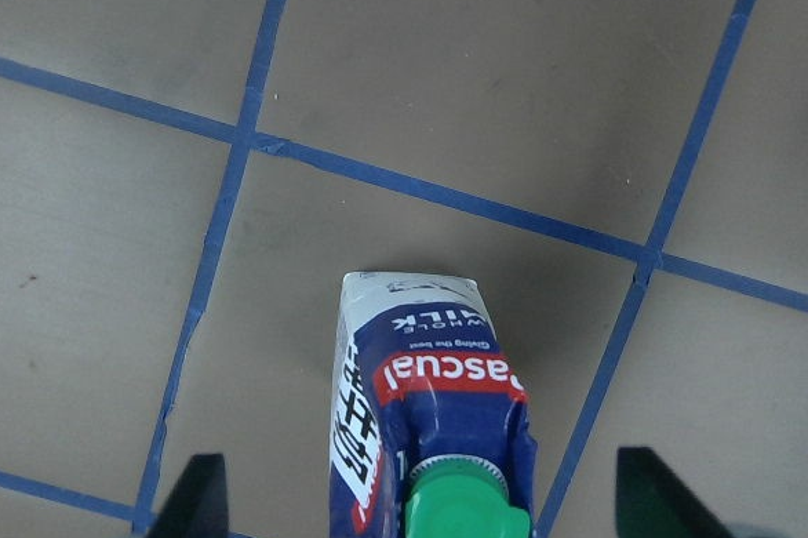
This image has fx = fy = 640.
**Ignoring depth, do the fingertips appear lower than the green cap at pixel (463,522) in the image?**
no

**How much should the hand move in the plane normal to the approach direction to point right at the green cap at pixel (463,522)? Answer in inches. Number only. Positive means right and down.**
[0.6, 1.0]

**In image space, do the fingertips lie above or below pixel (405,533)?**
above

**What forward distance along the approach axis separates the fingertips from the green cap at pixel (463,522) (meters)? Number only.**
0.015

